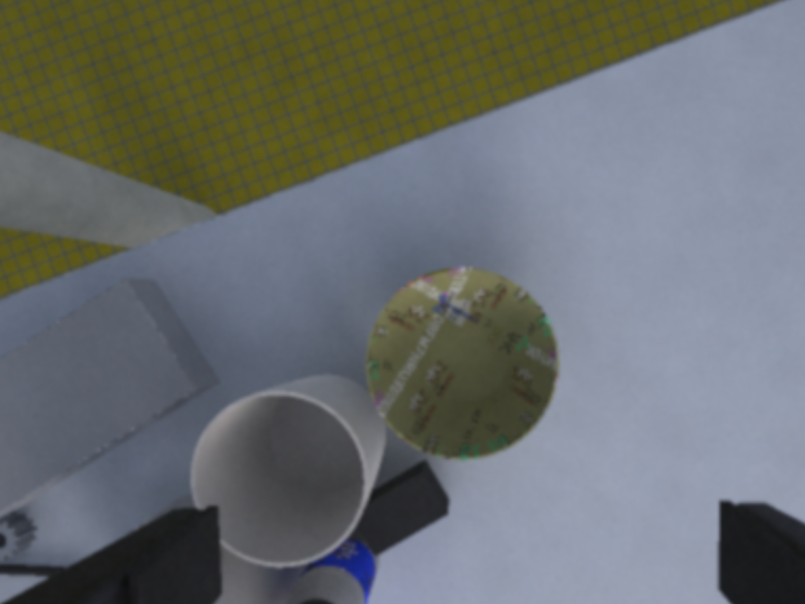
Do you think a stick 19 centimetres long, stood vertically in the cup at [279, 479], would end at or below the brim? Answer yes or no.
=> no
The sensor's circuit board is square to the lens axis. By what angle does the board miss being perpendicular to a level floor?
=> around 84 deg
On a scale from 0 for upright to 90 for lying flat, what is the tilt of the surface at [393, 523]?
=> around 90 deg
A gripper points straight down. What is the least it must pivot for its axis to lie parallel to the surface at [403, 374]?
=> around 38 deg
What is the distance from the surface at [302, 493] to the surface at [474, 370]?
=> around 13 centimetres
